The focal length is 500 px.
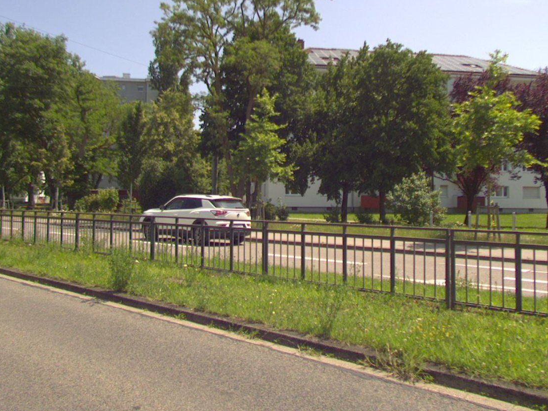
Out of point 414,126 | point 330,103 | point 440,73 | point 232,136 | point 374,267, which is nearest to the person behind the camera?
point 374,267

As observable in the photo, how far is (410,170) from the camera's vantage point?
26.3 meters

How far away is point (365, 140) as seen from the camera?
30642 millimetres

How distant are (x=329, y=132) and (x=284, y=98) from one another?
3832 mm

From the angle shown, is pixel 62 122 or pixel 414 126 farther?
pixel 62 122

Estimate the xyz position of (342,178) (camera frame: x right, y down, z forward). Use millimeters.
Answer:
(3651, -1399, 26730)

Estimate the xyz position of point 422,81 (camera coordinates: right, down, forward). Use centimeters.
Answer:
(781, -634, 2616)

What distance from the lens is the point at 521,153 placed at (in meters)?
15.6

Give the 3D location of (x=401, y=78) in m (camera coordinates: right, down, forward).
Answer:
(7.08, -6.87, 27.68)

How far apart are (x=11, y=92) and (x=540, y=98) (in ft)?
130

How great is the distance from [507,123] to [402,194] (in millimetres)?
8975

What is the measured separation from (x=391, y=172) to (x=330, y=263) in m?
14.9

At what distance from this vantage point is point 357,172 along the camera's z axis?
26.4 m

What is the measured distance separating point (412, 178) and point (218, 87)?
12.4 meters

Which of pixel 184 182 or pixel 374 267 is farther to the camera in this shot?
pixel 184 182

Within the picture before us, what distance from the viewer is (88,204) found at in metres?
39.2

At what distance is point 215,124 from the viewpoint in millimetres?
27989

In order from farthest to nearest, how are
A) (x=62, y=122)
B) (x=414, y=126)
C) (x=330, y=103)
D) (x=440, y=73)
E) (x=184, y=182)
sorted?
(x=62, y=122)
(x=184, y=182)
(x=330, y=103)
(x=440, y=73)
(x=414, y=126)

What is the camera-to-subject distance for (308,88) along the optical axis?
109 feet

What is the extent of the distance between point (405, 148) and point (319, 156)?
4.74 metres

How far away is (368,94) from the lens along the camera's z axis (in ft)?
91.5

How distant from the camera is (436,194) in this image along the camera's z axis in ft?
77.0

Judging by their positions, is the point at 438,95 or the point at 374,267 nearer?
the point at 374,267
